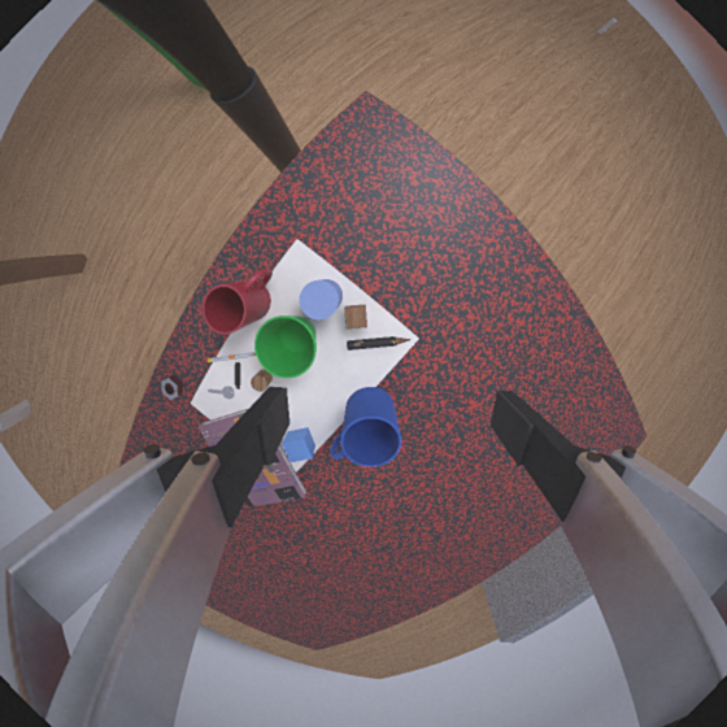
- What is the depth value of the cup at (286, 345)? A rough figure will do.
- 18 inches
- How far is the cup at (286, 345) to the cylinder at (321, 299)? A rough figure will do.
- 5 inches
- The mug at (230, 307): more than 40 inches from the lens or not? Answer yes or no.
- No
- So how far away from us is the cube at (356, 316) in this picture? A rough figure will do.
- 17 inches
- Depth-wise, which is further back, the marker at (374, 343) or the cylinder at (321, 299)?
- The marker
